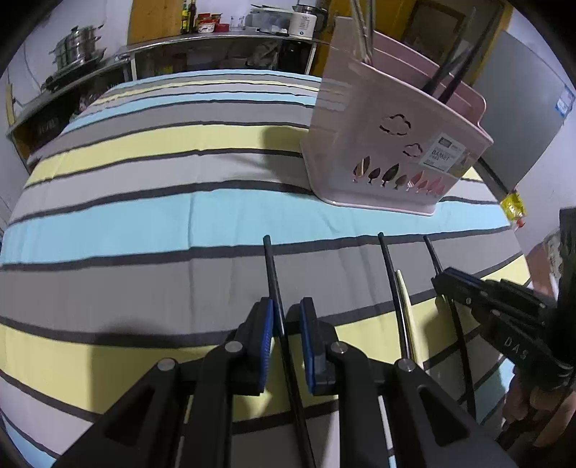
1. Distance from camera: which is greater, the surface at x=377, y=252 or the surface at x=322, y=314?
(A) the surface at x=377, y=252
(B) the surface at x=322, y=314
(A) the surface at x=377, y=252
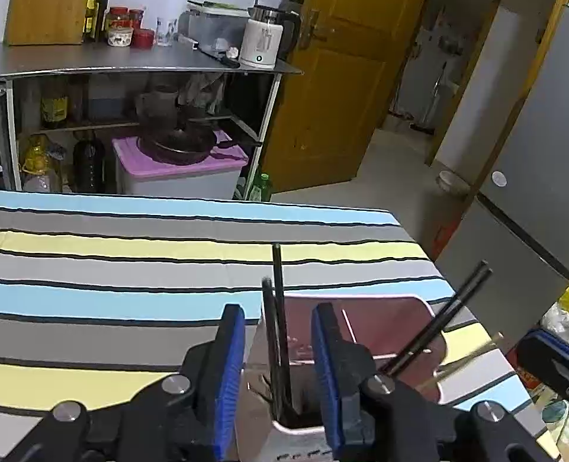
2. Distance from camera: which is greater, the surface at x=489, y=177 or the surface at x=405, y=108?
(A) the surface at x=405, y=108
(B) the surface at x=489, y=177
(A) the surface at x=405, y=108
